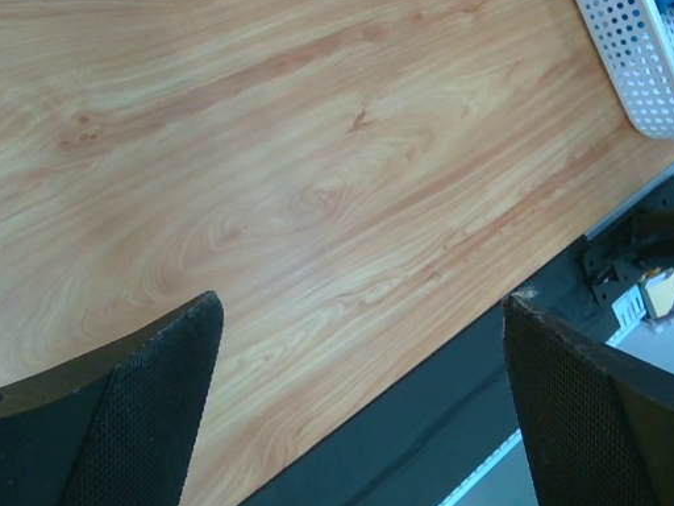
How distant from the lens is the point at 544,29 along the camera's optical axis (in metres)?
0.489

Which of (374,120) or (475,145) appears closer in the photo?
(374,120)

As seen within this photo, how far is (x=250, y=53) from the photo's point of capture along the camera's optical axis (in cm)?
36.8

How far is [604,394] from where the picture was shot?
8.5 centimetres

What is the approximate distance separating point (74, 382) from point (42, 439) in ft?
0.054

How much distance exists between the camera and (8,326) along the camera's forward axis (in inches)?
12.33

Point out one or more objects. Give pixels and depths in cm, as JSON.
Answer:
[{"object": "basket", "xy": [652, 63], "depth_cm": 46.1}]

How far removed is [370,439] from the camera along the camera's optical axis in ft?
1.366

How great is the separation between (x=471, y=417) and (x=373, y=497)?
4.43 inches

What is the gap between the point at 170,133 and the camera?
0.347 metres

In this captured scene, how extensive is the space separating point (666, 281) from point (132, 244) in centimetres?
56.0

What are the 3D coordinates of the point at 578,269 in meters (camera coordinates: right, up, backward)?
(0.248, -0.017, -0.514)

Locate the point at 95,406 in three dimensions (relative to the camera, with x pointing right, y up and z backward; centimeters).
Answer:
(-3.8, -2.4, -8.3)

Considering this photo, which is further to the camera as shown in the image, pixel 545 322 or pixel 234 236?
pixel 234 236

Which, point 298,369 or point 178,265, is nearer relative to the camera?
point 178,265

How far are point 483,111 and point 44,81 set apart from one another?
34.5cm

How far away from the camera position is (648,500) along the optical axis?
0.235ft

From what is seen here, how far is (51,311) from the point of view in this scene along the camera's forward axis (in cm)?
32.2
